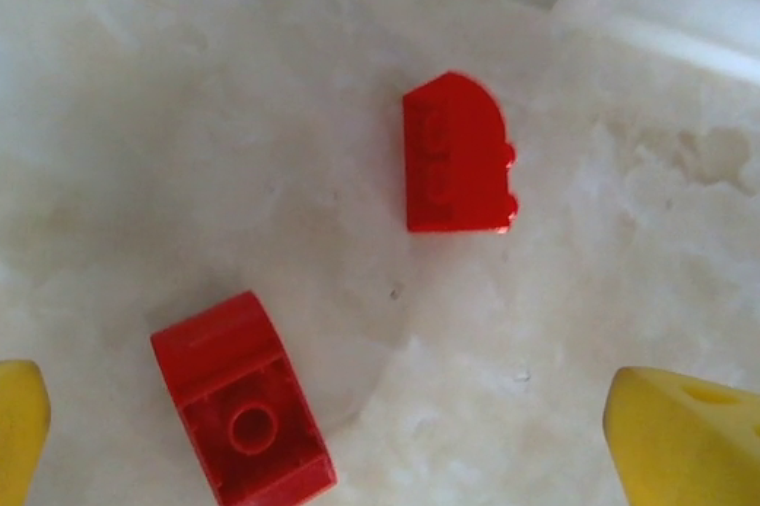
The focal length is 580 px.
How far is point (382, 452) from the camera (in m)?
0.184
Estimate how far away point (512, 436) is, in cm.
19.9
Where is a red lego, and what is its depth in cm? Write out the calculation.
Location: (229, 375)
Endpoints: (190, 437), (300, 388)
Apparent size = √((300 − 190)² + (437 − 388)²) = 120 px
Actual size ≈ 3.1 cm
Depth = focal length × actual size ÷ apparent size = 580 × 3.1 ÷ 120 = 15.0 cm
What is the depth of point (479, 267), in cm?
20.1
